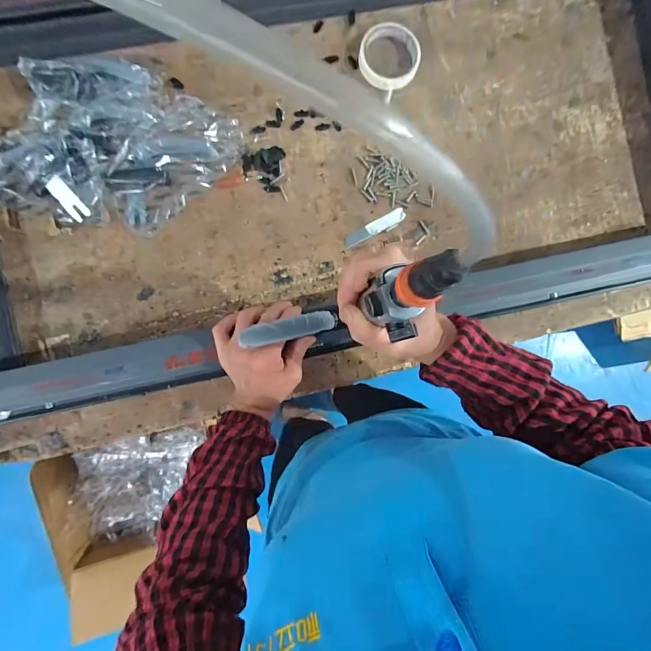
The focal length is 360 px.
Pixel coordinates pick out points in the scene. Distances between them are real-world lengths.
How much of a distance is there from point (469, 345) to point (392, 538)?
186 mm

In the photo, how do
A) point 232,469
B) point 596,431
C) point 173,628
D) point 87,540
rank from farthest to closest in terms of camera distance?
point 87,540
point 232,469
point 596,431
point 173,628

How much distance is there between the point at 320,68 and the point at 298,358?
438 millimetres

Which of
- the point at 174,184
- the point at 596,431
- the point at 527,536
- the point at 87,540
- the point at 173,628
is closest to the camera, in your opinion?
the point at 527,536

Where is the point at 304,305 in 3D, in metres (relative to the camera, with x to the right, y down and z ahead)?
(-0.032, -0.030, 0.544)

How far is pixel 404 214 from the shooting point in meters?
0.55

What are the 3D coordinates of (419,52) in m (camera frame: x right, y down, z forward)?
(0.141, -0.407, 0.539)

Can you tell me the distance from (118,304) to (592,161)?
760 mm

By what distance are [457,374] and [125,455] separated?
43.76 inches

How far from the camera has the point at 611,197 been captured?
573 millimetres

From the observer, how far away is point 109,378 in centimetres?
46.0

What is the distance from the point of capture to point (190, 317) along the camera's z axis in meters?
0.54

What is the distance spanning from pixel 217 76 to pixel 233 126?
0.09m

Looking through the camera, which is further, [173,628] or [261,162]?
[261,162]

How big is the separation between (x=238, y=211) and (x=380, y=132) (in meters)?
0.25

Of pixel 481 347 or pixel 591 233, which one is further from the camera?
pixel 591 233

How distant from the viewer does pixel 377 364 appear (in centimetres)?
54.8

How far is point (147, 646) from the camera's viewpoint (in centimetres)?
27.2

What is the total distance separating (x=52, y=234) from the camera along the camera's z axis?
1.709ft

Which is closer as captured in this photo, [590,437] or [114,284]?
[590,437]

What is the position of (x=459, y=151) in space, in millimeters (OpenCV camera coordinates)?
(208, -269, 560)

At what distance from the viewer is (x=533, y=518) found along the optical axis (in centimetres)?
23.2

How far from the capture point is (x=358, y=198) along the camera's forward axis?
551 millimetres
